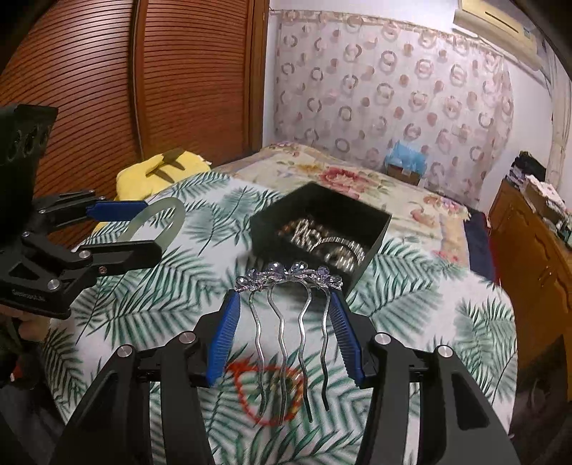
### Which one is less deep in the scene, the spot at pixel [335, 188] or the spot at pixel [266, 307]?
the spot at pixel [266, 307]

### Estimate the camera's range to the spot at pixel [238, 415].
13.4 centimetres

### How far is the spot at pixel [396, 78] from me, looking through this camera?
130.2 centimetres

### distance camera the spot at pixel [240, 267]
26.0 centimetres

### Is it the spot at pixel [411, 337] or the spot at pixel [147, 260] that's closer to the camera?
the spot at pixel [147, 260]

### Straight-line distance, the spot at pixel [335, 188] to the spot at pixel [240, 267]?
90.0 centimetres

